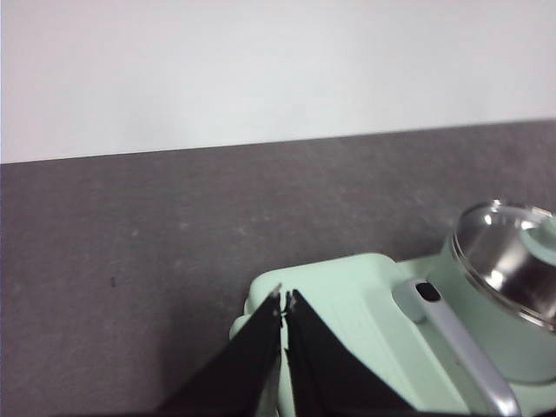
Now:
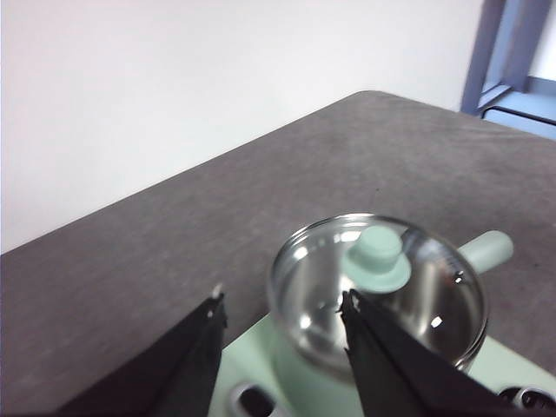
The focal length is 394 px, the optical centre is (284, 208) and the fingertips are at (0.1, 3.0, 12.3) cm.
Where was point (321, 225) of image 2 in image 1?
[511, 206]
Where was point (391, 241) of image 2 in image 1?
out of view
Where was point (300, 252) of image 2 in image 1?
[487, 218]
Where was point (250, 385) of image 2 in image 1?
[424, 281]
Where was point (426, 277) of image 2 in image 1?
out of view
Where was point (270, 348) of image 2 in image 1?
[428, 272]
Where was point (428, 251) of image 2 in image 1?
out of view
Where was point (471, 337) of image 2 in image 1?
out of view
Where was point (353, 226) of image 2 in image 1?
[534, 218]
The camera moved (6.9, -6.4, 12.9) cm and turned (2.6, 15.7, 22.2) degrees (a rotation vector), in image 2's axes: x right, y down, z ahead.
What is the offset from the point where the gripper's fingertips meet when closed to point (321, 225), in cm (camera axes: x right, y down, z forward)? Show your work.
Match in image 1: (511, 206)
Lens distortion: small
Without the rotation = (511, 206) rotated by (-2.6, -15.7, -22.2) degrees = (374, 166)
Shift in y = 166 − 225 = -59 px
Pixels from centre = 166 − 208 = -42 px
Depth = (focal length × move down − pixels from centre × move ahead) / shift = (394 × (-6.4) − (-42) × 12.9) / (-59) = (-2521.6 − (-541.8)) / (-59) = -1979.8 / (-59) = 33.6 cm
Right of the camera = (x − centre x) × depth / focal length = (321 − 284) × 33.6 / 394 = 3.2 cm
Down from the camera = (y − centre y) × depth / focal length = (225 − 208) × 33.6 / 394 = 1.4 cm
Offset = (right, down, depth) − fingertips = (3.2, 1.4, 33.6) − (0.1, 3.0, 12.3) = (3.1, -1.6, 21.3) cm
If I closed now, would that point be between the fingertips? no
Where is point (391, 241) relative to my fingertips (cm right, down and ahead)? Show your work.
Match in image 1: out of view, so can't triangulate
Depth by eye ≈ 27.2 cm
Right of the camera = (x − centre x) × depth / focal length = (391 − 284) × 27.2 / 394 = 7.4 cm
Down from the camera = (y − centre y) × depth / focal length = (241 − 208) × 27.2 / 394 = 2.3 cm
Offset = (right, down, depth) − fingertips = (7.4, 2.3, 27.2) − (0.1, 3.0, 12.3) = (7.3, -0.7, 14.9) cm
If I closed now, would that point be between the fingertips? no
